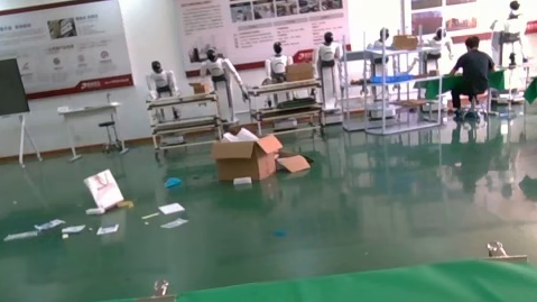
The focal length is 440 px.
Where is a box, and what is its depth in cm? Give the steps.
Position in the image: (243, 158)
Edges: (217, 163), (274, 156)
Apparent size = √((274 - 217)² + (163 - 156)²) = 57 px
Physical size ≈ 57.1 cm
Depth = focal length · physical size / apparent size = 440 · 57.1 / 57 = 440.8 cm
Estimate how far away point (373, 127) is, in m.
6.087
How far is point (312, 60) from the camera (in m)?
5.376
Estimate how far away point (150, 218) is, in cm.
364.5
